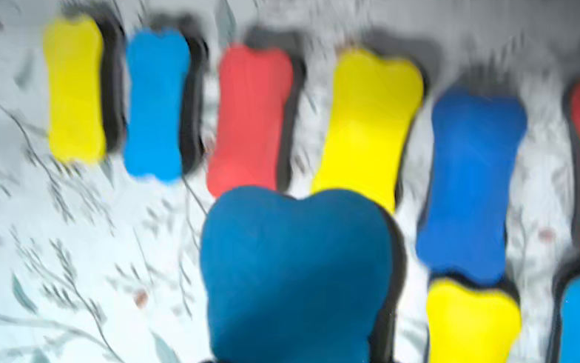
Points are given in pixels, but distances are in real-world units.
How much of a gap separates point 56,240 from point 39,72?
0.315 ft

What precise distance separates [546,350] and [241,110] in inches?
6.54

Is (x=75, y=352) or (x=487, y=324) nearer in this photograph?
(x=487, y=324)

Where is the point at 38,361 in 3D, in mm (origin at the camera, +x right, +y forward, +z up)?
(-159, 340, -103)

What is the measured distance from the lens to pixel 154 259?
0.29 metres

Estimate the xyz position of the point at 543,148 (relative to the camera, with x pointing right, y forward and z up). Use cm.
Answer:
(10.7, 20.8, 1.4)

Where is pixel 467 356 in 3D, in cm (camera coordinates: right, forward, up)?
(7.3, 21.4, -6.5)

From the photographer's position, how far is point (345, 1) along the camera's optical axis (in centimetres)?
22.6

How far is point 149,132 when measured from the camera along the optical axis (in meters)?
0.26

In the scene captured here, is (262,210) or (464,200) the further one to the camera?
(464,200)

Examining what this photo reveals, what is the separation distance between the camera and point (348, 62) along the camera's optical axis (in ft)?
0.69

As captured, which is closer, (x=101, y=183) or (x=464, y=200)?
(x=464, y=200)

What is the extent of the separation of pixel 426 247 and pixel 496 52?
0.08 meters

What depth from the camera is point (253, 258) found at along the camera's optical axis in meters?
0.10

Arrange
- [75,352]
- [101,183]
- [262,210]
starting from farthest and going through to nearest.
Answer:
1. [75,352]
2. [101,183]
3. [262,210]

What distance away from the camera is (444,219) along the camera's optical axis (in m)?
0.21

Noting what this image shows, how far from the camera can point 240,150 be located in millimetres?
237

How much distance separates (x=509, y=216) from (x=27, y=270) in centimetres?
28.6

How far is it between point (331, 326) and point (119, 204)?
23.1 centimetres

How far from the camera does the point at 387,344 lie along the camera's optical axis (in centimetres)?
9.6

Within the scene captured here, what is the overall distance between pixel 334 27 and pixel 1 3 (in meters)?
0.21

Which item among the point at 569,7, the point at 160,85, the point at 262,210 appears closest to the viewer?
the point at 262,210

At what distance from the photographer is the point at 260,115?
0.23 meters
